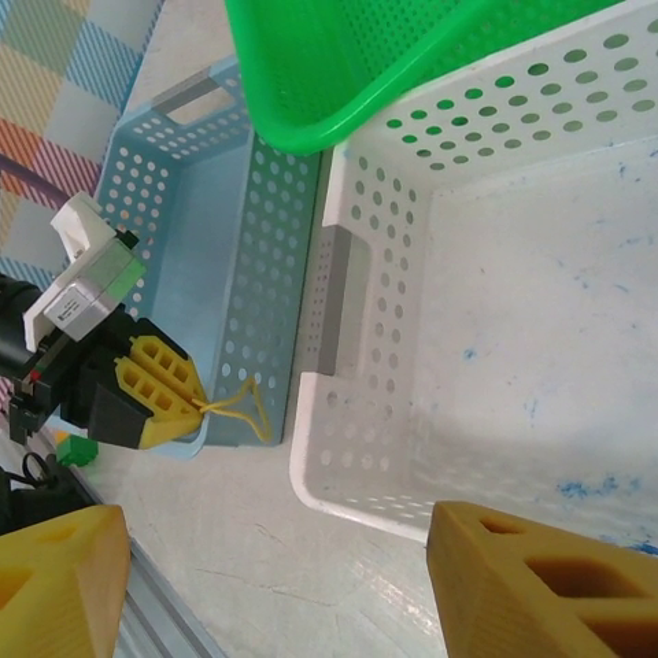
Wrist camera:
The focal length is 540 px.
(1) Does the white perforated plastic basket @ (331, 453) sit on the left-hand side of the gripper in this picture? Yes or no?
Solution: no
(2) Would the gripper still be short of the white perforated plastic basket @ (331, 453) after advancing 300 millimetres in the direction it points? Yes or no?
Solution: no
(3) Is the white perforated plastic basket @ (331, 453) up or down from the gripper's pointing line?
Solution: down
